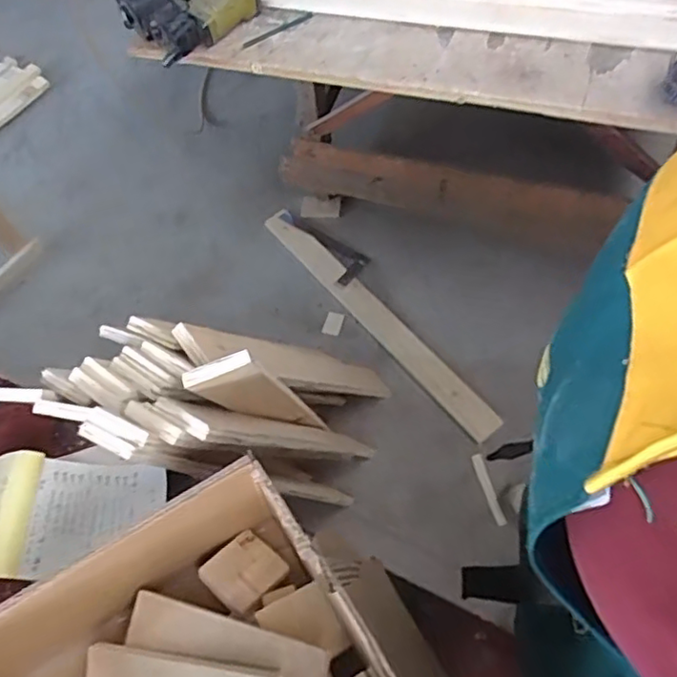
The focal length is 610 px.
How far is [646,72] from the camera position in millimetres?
964

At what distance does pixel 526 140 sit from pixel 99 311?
1.185m

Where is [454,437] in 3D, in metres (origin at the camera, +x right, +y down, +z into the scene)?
(0.251, 0.212, 1.428)

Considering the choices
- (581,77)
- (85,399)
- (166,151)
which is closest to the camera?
(85,399)

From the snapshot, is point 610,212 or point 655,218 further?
point 610,212

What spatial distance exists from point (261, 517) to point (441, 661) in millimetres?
215

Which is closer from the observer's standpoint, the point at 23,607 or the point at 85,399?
the point at 23,607

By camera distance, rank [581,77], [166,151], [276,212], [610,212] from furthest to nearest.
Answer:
[166,151]
[276,212]
[610,212]
[581,77]

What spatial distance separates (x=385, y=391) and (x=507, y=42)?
770 mm

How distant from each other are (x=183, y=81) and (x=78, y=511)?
5.573 ft

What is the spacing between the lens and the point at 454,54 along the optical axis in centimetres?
103.3

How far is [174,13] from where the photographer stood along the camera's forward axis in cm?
107.0

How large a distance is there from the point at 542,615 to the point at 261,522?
0.949 feet

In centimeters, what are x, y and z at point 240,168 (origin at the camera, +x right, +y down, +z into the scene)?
(-32.1, -55.9, 192.7)

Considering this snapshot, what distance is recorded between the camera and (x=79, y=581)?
1.744 feet

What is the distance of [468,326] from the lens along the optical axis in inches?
59.61

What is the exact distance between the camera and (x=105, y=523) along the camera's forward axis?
708 mm

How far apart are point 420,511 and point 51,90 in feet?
6.679

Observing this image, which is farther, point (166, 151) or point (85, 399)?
point (166, 151)

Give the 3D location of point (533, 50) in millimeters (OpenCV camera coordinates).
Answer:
(326, -486, 1016)

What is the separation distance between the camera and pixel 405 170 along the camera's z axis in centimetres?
153.2

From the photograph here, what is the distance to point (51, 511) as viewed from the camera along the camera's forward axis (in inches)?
27.72

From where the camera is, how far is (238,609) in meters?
0.610
